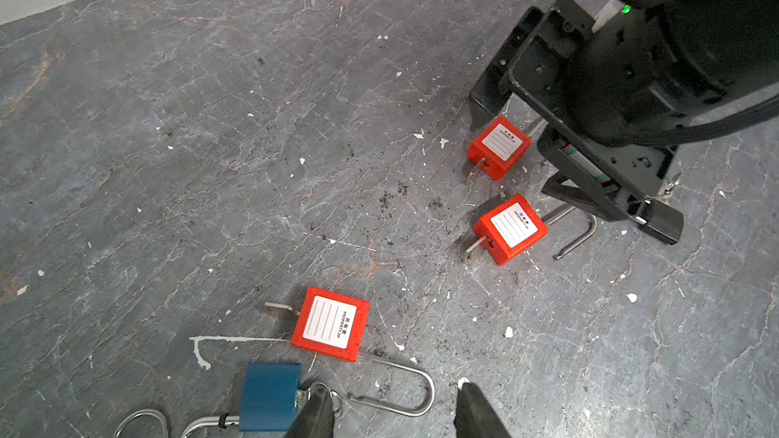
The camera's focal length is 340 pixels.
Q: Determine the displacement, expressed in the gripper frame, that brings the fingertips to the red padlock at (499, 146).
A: Right 9.7 cm, up 0.3 cm, forward 23.6 cm.
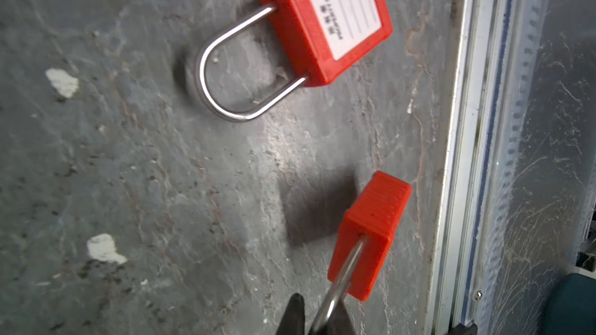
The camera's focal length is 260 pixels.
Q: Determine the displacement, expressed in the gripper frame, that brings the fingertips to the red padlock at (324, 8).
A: Right 0.5 cm, up 9.4 cm, forward 4.9 cm.
